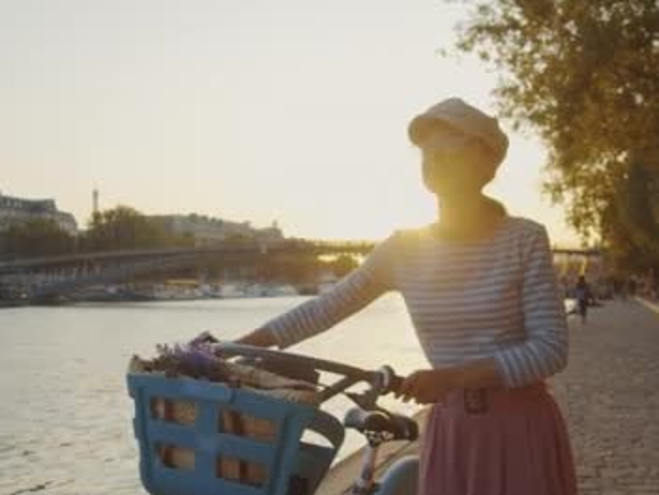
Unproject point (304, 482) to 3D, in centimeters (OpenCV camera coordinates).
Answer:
(-5, 46, 209)

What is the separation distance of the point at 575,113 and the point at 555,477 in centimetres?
2021

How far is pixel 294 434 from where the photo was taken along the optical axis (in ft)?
6.60

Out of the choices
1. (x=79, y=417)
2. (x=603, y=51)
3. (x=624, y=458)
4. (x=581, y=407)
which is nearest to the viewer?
(x=624, y=458)

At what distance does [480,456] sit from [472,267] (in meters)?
0.43

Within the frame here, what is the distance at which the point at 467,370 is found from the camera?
2318 mm

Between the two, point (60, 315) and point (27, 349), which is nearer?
point (27, 349)

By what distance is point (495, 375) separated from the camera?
7.68 ft

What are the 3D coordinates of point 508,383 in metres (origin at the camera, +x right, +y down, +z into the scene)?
(0.39, 0.29, 2.35)

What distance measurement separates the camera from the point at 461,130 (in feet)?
8.11

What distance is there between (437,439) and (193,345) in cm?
70

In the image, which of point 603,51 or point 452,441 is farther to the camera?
point 603,51

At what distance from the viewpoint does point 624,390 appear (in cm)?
1355

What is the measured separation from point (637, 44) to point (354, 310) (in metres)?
20.8

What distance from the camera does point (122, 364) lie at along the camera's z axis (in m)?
28.5

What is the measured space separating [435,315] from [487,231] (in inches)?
9.3

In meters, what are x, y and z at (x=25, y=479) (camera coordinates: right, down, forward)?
(-3.07, 2.34, 10.76)

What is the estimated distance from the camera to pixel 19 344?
40106mm

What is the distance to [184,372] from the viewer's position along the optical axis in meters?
2.10

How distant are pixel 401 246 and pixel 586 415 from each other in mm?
8836

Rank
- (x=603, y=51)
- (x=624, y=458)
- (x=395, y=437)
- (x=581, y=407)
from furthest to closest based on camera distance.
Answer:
1. (x=603, y=51)
2. (x=581, y=407)
3. (x=624, y=458)
4. (x=395, y=437)

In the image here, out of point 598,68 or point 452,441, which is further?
point 598,68

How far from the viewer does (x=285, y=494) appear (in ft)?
6.73
